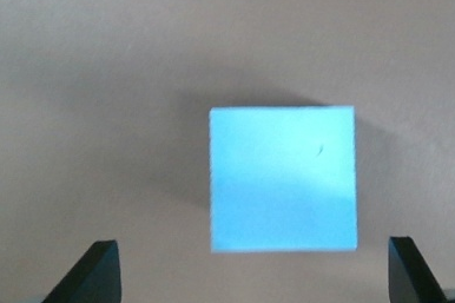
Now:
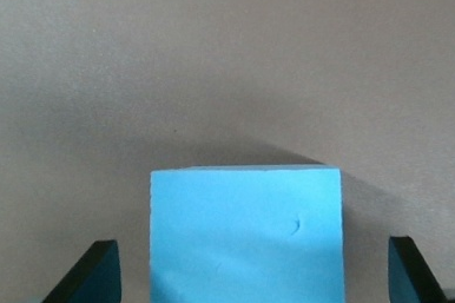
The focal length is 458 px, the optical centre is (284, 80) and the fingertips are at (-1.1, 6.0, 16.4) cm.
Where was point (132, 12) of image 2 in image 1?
out of view
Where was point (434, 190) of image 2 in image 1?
[424, 129]
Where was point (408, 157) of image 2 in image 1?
[404, 103]
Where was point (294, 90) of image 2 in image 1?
[311, 48]
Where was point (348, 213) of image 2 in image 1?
[357, 145]
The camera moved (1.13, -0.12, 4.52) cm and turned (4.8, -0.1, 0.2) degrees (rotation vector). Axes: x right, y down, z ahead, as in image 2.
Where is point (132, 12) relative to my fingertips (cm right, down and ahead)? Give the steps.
Match in image 1: out of view, so can't triangulate
Depth by eye ≈ 21.6 cm
Right of the camera = (x − centre x) × depth ÷ focal length = (132 − 284) × 21.6 ÷ 458 = -7.2 cm
Down from the camera = (y − centre y) × depth ÷ focal length = (12 − 80) × 21.6 ÷ 458 = -3.2 cm
From the fingertips = (right, down, depth) − fingertips = (-7.2, -3.2, 21.6) − (-1.1, 6.0, 16.4) = (-6.1, -9.2, 5.2) cm
Between the fingers? no
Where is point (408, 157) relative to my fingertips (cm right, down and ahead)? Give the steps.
Match in image 1: (404, 103)
Lens distortion: small
Without the rotation = (404, 103) rotated by (-4.8, 0.1, -0.2) degrees = (406, 141)
Shift in y = 141 − 157 = -16 px
Pixels from centre = 141 − 80 = 61 px
Depth = (focal length × move down − pixels from centre × move ahead) ÷ shift = (458 × (-0.12) − 61 × 4.52) ÷ (-16) = (-54.96 − 275.72) ÷ (-16) = -330.68 ÷ (-16) = 20.7 cm
Right of the camera = (x − centre x) × depth ÷ focal length = (408 − 284) × 20.7 ÷ 458 = 5.6 cm
Down from the camera = (y − centre y) × depth ÷ focal length = (157 − 80) × 20.7 ÷ 458 = 3.5 cm
From the fingertips = (right, down, depth) − fingertips = (5.6, 3.5, 20.7) − (-1.1, 6.0, 16.4) = (6.7, -2.5, 4.3) cm
Between the fingers? no
